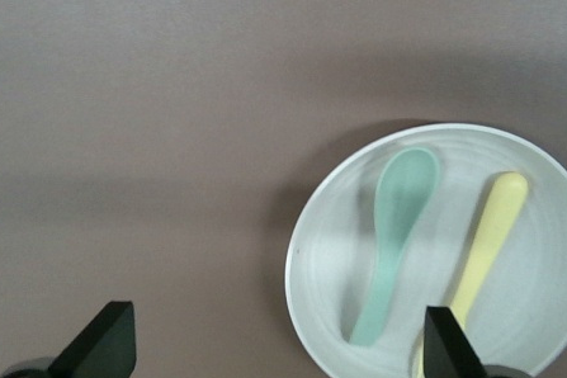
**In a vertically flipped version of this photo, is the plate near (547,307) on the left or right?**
right

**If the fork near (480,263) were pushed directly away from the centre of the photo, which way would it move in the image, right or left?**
right

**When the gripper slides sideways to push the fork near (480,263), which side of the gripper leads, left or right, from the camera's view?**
right

